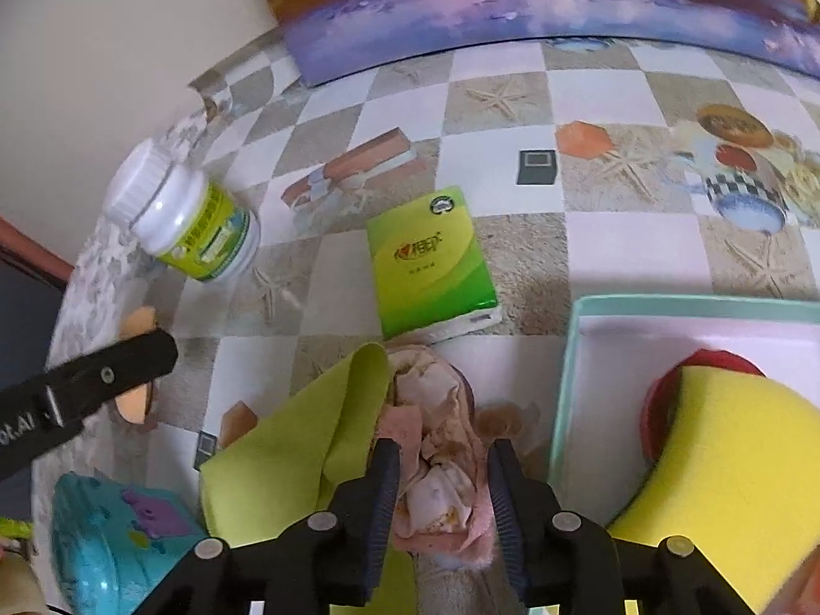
If detections are sorted by top-left-origin y in ascending order, which comes first, the yellow sponge located at (x=743, y=458) or the white bottle located at (x=197, y=222)?
=> The white bottle.
Suppose the frame gets spun around a half turn. Would the yellow sponge located at (x=743, y=458) then be to the right or left of the green tissue pack located at (x=430, y=259)?
=> Left.
Leave the leftmost of the two items and take the other. Which one gets taken, the white bottle located at (x=197, y=222) or the yellow sponge located at (x=743, y=458)?
=> The yellow sponge.
